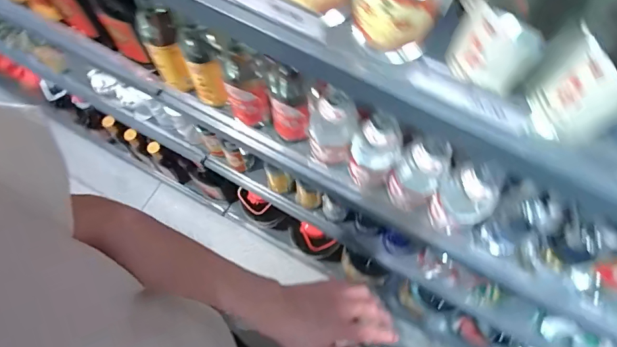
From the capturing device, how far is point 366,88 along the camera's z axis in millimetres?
400

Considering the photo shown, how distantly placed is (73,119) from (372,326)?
53.61 inches

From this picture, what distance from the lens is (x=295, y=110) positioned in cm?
62.1

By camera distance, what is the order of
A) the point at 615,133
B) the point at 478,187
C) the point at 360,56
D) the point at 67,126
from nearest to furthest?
the point at 615,133 < the point at 360,56 < the point at 478,187 < the point at 67,126

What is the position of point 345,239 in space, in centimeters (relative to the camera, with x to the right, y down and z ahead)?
(9.4, 16.7, 104.4)

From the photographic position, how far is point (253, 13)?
1.331 feet

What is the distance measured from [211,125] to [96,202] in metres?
0.353

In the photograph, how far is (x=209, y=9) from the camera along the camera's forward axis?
1.389ft

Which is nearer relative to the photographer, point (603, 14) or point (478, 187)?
point (603, 14)

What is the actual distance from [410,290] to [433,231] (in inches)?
24.91

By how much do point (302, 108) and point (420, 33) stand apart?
0.280m

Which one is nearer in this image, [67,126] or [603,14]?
[603,14]

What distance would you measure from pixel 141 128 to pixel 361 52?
912 mm

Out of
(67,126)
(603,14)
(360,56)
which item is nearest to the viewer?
(603,14)

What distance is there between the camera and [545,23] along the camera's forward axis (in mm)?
309

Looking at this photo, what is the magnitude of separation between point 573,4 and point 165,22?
0.538 metres

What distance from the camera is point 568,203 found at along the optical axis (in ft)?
1.581

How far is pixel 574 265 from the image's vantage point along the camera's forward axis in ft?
1.868

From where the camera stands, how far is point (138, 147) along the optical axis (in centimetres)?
129.3

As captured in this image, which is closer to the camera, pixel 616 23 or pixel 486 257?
pixel 616 23

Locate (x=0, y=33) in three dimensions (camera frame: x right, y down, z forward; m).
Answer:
(-0.864, -0.392, 1.158)

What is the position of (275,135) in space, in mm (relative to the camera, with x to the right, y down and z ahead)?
(-58, -67, 733)

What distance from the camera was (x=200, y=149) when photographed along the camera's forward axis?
42.99 inches
